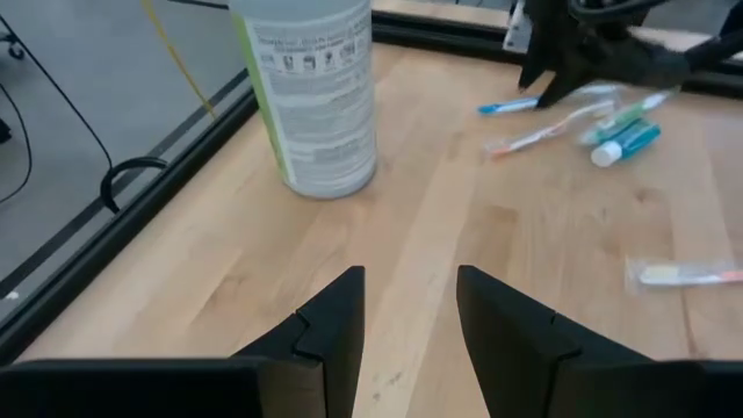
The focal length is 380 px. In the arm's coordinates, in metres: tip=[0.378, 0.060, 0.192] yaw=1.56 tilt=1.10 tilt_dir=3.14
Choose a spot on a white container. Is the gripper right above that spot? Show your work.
White container: pixel (305, 38)
Spot straight below the gripper: below the picture
Gap right in the picture ≈ -0.059 m
Gap up in the picture ≈ 0.207 m
Picture right, in the arm's axes = (cos(yaw), sin(yaw)) = (cos(1.56), sin(1.56)) = (0.011, 1.000)
Picture up, in the arm's axes = (-sin(yaw), cos(yaw)) = (-1.000, 0.011)
Move = gap right × picture right + gap up × picture up = -0.059 × (0.011, 1.000) + 0.207 × (-1.000, 0.011) = (-0.208, -0.057) m
Target = tip + move = (0.378, 0.060) + (-0.208, -0.057) = (0.170, 0.003) m
Distance to move = √((-0.208)² + (-0.057)²) = 0.216 m
Lined up (within 0.02 m)? 0.216 ≥ 0.02, so no
